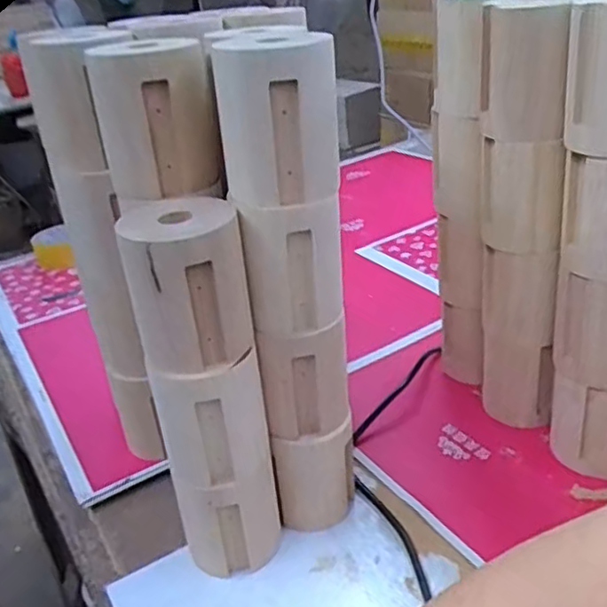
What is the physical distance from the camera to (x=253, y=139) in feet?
1.41

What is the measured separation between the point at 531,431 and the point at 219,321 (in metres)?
0.37

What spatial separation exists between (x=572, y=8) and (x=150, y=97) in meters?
0.30

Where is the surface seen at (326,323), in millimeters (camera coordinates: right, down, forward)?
(17, 15, 485)

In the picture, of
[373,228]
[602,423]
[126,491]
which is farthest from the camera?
[373,228]

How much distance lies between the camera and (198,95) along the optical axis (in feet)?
1.55

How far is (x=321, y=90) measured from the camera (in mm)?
427

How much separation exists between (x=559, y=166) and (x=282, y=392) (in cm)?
28.3

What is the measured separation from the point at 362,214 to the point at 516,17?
0.77 meters

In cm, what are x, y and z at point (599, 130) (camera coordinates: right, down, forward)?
(21.0, -12.3, 46.0)

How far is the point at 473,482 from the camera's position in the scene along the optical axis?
24.08 inches

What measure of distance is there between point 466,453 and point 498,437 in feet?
0.14

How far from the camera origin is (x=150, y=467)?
0.64 meters

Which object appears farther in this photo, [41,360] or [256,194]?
[41,360]

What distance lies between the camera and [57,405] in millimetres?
780

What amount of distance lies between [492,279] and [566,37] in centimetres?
22.1

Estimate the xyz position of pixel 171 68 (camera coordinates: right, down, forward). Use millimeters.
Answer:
(-91, -162, 447)

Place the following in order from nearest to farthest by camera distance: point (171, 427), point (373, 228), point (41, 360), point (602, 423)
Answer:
point (171, 427) < point (602, 423) < point (41, 360) < point (373, 228)

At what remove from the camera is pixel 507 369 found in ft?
2.10

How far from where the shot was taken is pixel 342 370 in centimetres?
51.6

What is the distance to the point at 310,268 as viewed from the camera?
1.511 ft

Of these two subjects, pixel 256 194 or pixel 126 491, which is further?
pixel 126 491

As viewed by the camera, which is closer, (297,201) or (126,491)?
(297,201)
